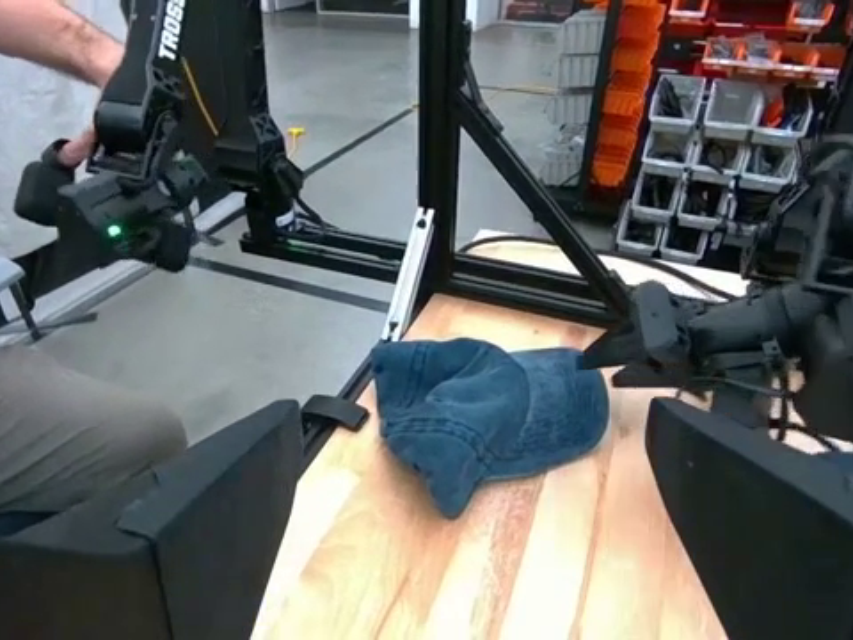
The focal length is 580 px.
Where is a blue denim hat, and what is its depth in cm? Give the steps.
Pixel: (493, 415)
Edge pixels: (382, 435), (608, 407)
Size in the image = sqrt((608 - 382)^2 + (435 - 407)^2) = 228 px
True size ≈ 19.3 cm
Distance = focal length * true size / size in the image = 580 * 19.3 / 228 = 49.1 cm
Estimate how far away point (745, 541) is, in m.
0.078
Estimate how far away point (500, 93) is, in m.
4.331
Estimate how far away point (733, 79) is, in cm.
188.2
